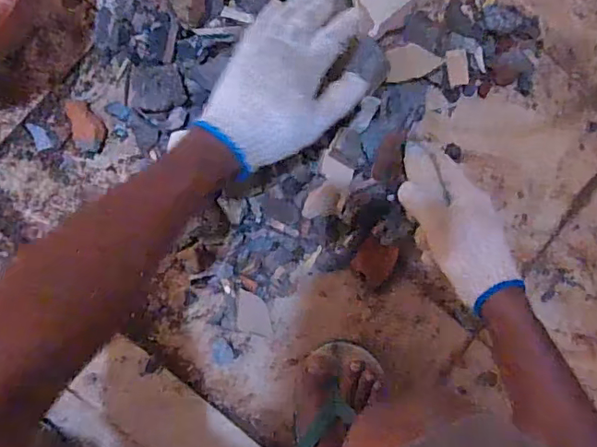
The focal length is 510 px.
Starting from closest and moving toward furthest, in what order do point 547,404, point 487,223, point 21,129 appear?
point 547,404 < point 487,223 < point 21,129

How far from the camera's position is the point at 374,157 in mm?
570

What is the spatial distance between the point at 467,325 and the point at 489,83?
29.4 centimetres

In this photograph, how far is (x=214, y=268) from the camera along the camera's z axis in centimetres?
57.9

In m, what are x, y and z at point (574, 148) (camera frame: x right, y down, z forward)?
(0.342, -0.093, 0.634)

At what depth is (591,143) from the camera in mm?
637

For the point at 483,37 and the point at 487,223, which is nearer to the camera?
the point at 487,223

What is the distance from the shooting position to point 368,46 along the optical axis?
53.4 cm

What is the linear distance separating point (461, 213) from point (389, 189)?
0.335 feet

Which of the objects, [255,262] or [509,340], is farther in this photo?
[255,262]

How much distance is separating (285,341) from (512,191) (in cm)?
33.0

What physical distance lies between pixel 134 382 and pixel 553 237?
52.7 centimetres

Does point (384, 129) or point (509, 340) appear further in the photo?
point (384, 129)

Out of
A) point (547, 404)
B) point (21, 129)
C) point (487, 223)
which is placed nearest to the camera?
point (547, 404)

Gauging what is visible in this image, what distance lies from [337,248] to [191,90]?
0.242 metres

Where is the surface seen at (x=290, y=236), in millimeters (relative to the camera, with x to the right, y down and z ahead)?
(-10, 15, 590)

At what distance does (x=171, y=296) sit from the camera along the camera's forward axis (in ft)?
1.910

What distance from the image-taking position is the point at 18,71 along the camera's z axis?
55.8 centimetres

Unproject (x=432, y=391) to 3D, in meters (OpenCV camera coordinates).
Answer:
(0.159, 0.200, 0.619)

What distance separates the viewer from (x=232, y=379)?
1.949 ft

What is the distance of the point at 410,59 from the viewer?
0.573m

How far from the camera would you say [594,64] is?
2.083ft

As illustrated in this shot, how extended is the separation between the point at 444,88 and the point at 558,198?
0.652 ft
